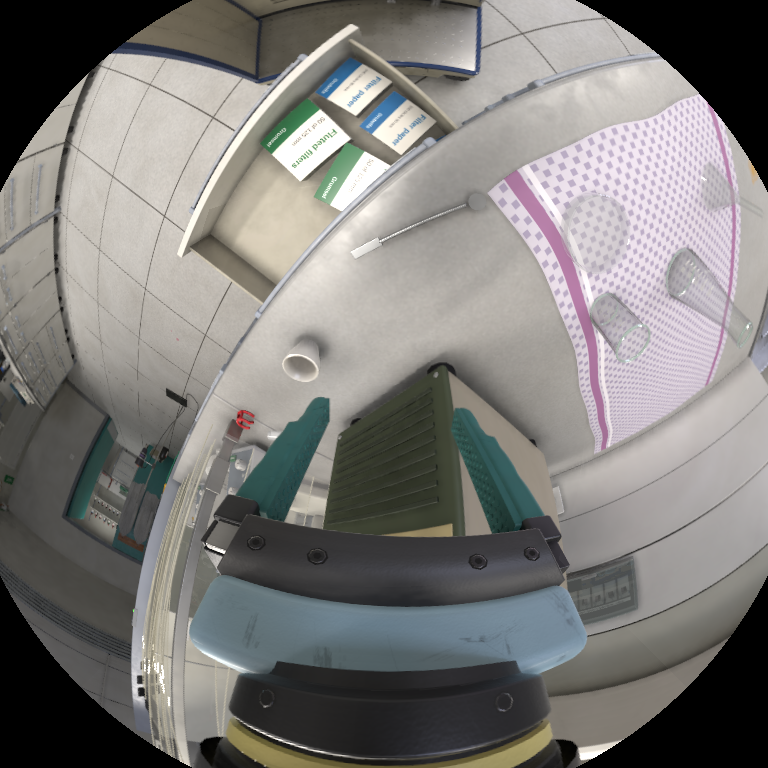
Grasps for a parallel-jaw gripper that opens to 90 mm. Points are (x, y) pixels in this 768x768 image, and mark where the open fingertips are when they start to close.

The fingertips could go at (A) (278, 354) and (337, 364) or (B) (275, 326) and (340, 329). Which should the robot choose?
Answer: A

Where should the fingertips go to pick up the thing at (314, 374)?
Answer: [[283, 342], [330, 361]]

